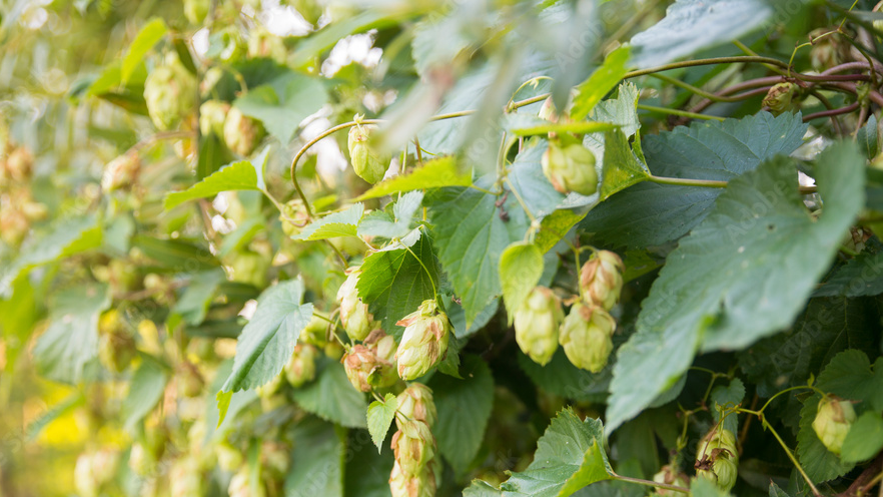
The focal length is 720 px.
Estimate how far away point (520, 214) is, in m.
0.301
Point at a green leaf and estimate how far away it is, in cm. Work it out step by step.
Location: (736, 274)
Opposite edges: (608, 414), (858, 153)
Size in the image = sqrt((858 - 608)^2 + (414 - 153)^2) = 361 px
Real size: about 12.3 cm
Distance from the camera = focal length * real size / size in the image = 720 * 12.3 / 361 = 24.5 cm
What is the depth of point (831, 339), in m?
0.342
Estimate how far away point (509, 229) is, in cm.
30.2
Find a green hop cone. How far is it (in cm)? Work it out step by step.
Location: (539, 325)
Opposite edges: (536, 361), (543, 286)
Size in the image = sqrt((543 - 536)^2 + (361 - 286)^2) = 75 px
Real size: about 2.8 cm
Distance from the camera = focal length * real size / size in the image = 720 * 2.8 / 75 = 26.9 cm
